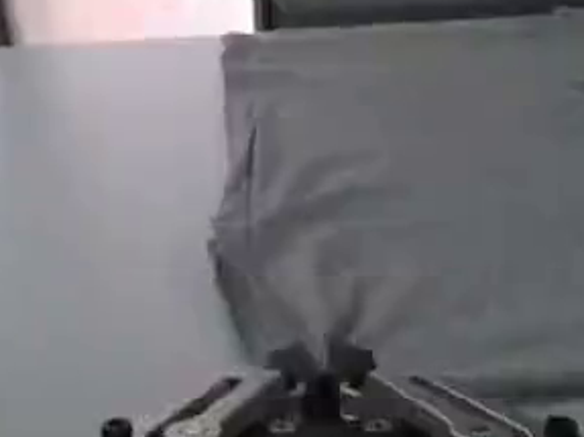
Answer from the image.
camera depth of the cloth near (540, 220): 0.326 m
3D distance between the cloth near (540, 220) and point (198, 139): 0.216 m
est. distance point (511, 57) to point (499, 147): 0.185 m
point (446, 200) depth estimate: 0.344 m
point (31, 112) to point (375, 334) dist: 0.347 m
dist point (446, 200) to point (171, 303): 0.150 m
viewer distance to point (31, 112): 0.491 m
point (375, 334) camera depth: 0.256 m
